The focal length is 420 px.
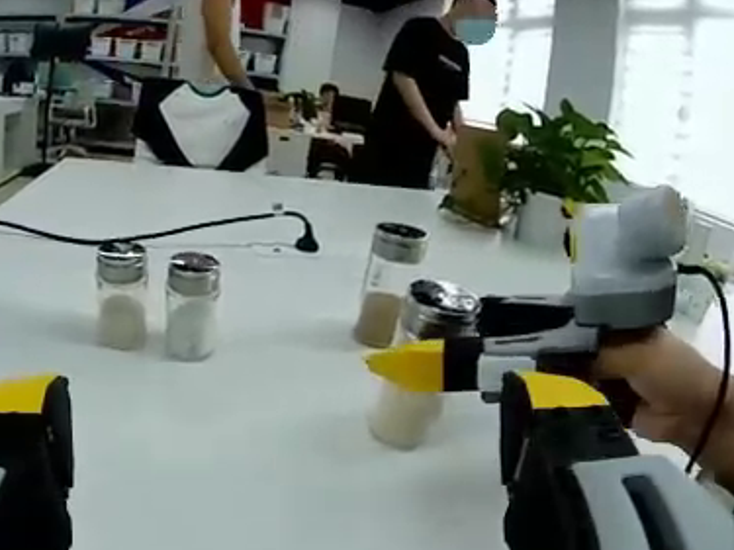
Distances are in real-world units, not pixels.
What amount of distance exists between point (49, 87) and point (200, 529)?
3800 mm

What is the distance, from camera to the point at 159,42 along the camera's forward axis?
12.786ft

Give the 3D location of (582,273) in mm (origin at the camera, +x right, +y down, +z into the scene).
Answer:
(119, 4, 204)

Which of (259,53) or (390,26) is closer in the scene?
(259,53)

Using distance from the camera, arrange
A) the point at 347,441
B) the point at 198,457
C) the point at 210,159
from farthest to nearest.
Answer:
the point at 210,159 > the point at 347,441 > the point at 198,457

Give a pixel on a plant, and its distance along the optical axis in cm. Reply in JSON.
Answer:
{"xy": [558, 157], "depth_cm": 86.3}

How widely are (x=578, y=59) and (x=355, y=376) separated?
2.976m

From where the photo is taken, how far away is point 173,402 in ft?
0.920

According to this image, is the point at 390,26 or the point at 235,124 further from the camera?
the point at 390,26

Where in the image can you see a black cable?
[157,233]

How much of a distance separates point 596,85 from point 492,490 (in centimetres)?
287.5

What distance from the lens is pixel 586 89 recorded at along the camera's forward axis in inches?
93.27

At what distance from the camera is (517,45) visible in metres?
2.973

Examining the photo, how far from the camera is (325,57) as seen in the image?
4.702 meters

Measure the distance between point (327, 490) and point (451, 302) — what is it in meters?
0.148

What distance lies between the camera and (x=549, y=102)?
2.703 m

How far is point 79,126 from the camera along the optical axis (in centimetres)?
358.7

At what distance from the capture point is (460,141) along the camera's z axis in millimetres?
1087

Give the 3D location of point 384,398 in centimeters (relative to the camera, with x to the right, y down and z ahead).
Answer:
(1.5, 8.7, 28.3)
